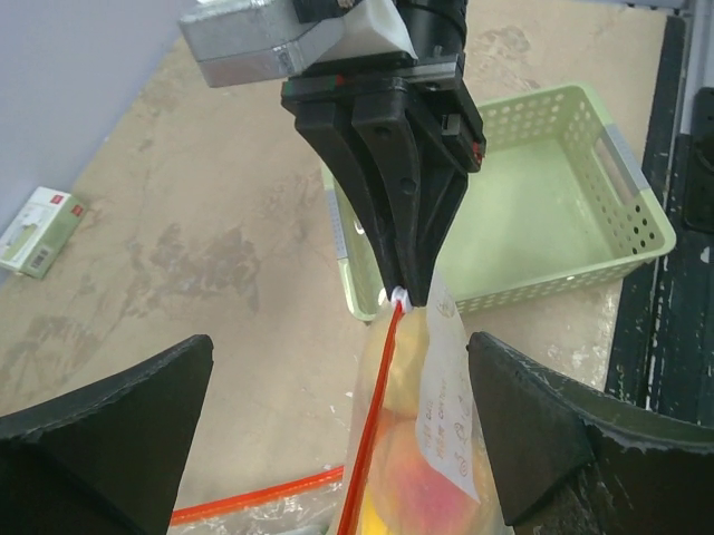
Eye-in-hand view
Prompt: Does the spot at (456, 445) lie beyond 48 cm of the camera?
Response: no

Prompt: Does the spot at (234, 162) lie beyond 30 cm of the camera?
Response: yes

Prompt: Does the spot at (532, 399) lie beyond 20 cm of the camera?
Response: no

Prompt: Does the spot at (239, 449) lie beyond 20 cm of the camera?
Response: yes

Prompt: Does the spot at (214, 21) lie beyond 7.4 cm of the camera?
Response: yes

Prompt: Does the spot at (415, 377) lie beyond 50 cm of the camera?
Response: no

